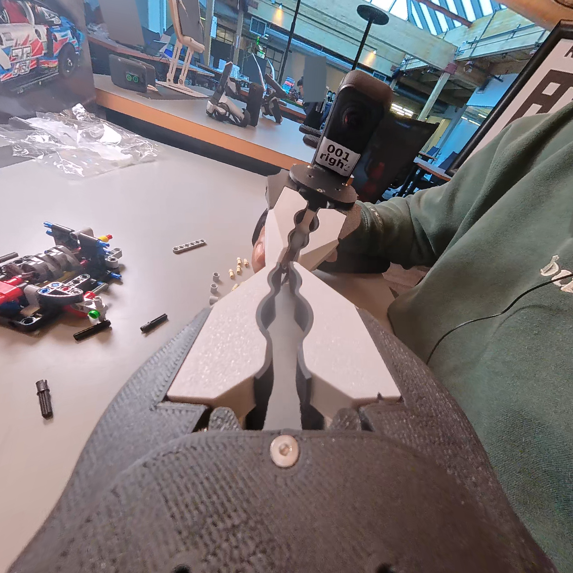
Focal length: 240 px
what is distance of the grey beam seen at x=189, y=246 to the camera
Reply in plain English.
Answer: The picture puts the grey beam seen at x=189, y=246 at a depth of 30.3 centimeters.
Find the depth of the partly built lego chassis seen at x=52, y=279. Reply in plain English.
Answer: From where the picture was taken, the partly built lego chassis seen at x=52, y=279 is about 19.5 centimeters away.
how far away is the plastic bag seen at x=74, y=142 from the camera in this shot
Reply in plain English.
Answer: Relative to the camera, the plastic bag seen at x=74, y=142 sits at a depth of 40.8 centimeters.
what depth is the point at x=155, y=340 at
Reply in plain English.
Answer: Along the camera's viewing axis, the point at x=155, y=340 is 20.0 centimeters out.
